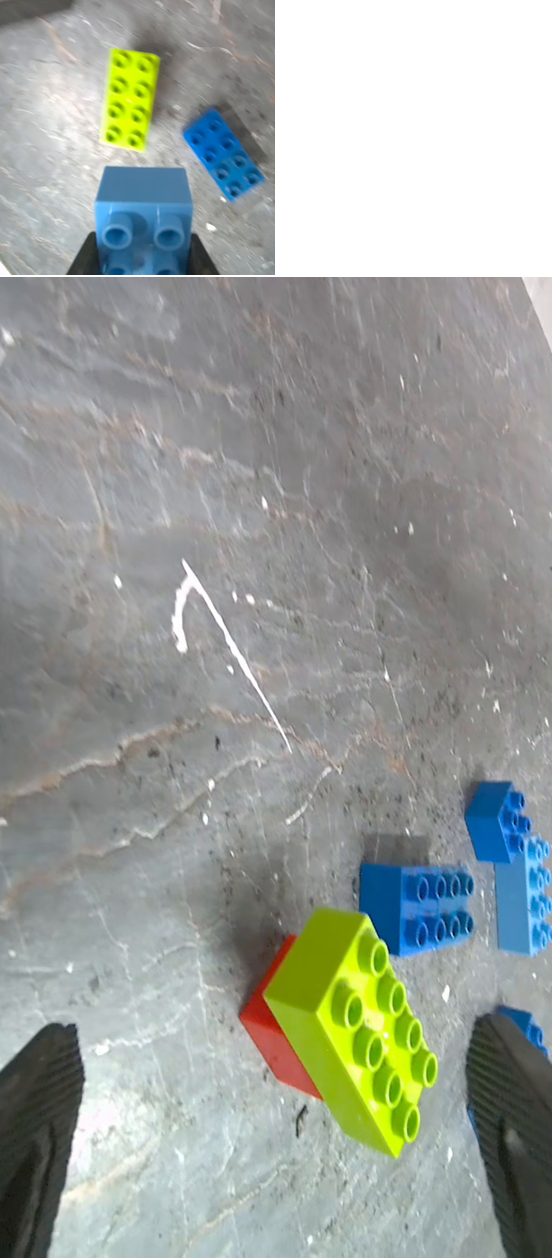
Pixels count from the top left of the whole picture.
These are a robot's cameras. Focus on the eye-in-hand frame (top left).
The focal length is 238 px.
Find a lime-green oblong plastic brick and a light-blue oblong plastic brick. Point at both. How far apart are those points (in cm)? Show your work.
Lime-green oblong plastic brick: pixel (130, 99), depth: about 16.5 cm
Light-blue oblong plastic brick: pixel (141, 190), depth: about 8.4 cm
Offset in the image plane: about 3.4 cm
Depth offset = 16.5 - 8.4 = 8.1 cm
Total distance = sqrt(offset in the image plane^2 + depth offset^2) = sqrt(3.4^2 + 8.1^2) = 8.8 cm
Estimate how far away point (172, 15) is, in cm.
18.7
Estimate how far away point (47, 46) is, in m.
0.20
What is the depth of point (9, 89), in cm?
21.4
